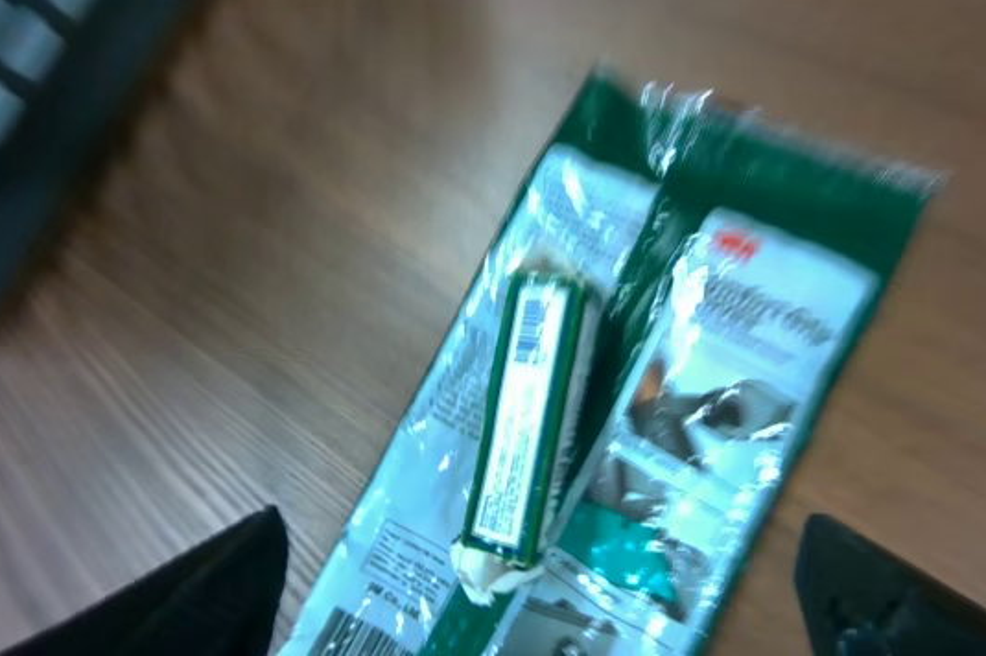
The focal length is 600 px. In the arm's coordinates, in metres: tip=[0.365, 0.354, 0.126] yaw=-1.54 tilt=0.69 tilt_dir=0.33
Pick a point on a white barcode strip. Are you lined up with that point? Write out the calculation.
White barcode strip: pixel (352, 629)
Where the gripper would land if lowered vertically: (625, 496)
Offset right in the image: about -0.105 m
Offset up in the image: about -0.051 m
Image right, in the arm's axes = (cos(yaw), sin(yaw)) = (cos(-1.54), sin(-1.54)) = (0.031, -1.000)
Image up, in the arm's axes = (-sin(yaw), cos(yaw)) = (1.000, 0.031)
Move = offset right * image right + offset up * image up = -0.105 * (0.031, -1.000) + (-0.051) * (1.000, 0.031) = (-0.054, 0.103) m
Goal = tip + move = (0.365, 0.354) + (-0.054, 0.103) = (0.311, 0.457) m
Distance to move = sqrt((-0.054)^2 + 0.103^2) = 0.116 m
Lined up (within 0.02 m)? 0.116 >= 0.02, so no
